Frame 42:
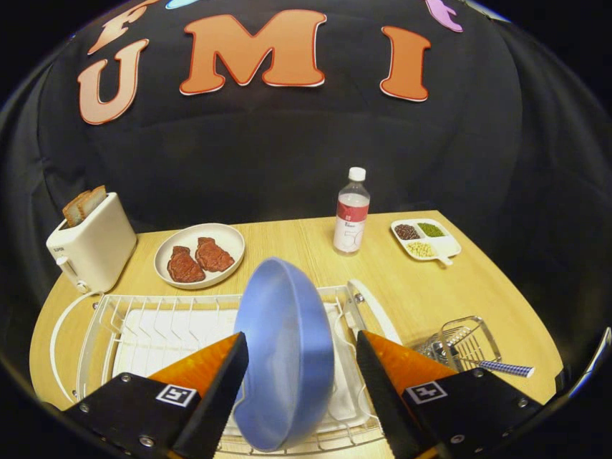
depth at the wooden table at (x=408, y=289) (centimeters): 38.6
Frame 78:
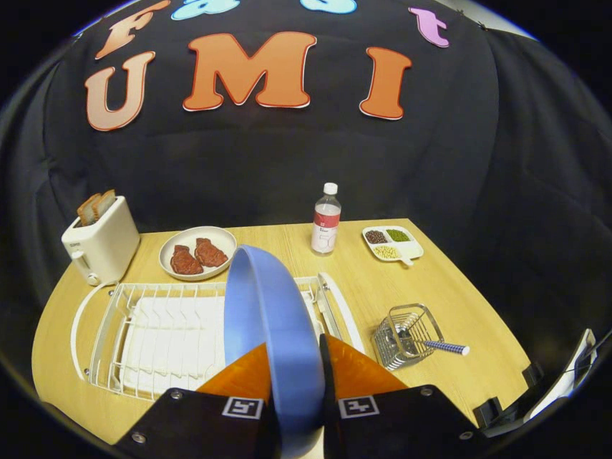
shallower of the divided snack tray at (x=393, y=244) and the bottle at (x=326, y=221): bottle
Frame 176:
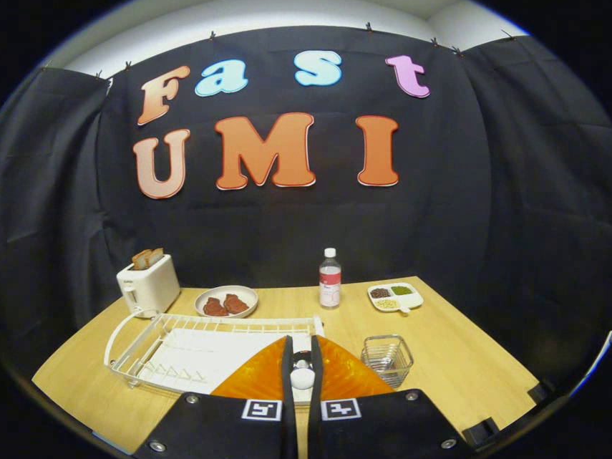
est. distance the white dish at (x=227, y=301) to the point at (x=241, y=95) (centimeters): 82.1
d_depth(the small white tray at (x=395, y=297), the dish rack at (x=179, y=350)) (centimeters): 22.4
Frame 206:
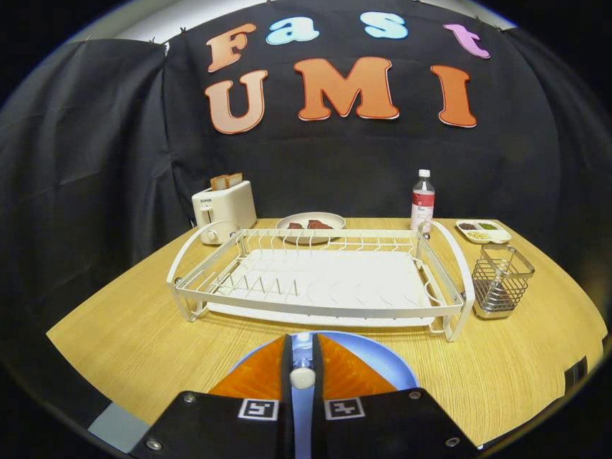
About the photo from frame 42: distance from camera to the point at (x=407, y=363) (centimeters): 9.0
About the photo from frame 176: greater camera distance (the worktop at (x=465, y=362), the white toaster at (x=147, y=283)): white toaster
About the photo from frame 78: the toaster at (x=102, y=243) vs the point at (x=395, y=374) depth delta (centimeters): 6.2
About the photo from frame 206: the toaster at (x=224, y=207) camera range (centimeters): 56.2
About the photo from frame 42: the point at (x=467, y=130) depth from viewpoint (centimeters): 54.8
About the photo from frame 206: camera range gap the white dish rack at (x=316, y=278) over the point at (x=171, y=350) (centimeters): 17.1
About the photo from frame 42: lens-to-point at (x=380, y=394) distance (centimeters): 7.7
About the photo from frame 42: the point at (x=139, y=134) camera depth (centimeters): 45.2
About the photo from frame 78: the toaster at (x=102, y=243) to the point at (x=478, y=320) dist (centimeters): 82.3
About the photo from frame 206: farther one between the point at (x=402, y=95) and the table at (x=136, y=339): point at (x=402, y=95)
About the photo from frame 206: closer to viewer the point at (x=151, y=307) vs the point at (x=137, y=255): point at (x=151, y=307)
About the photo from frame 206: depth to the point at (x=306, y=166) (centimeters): 81.1
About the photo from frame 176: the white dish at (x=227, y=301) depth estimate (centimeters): 63.6
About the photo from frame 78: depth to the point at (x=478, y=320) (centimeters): 37.2
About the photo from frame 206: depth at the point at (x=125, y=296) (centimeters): 36.2
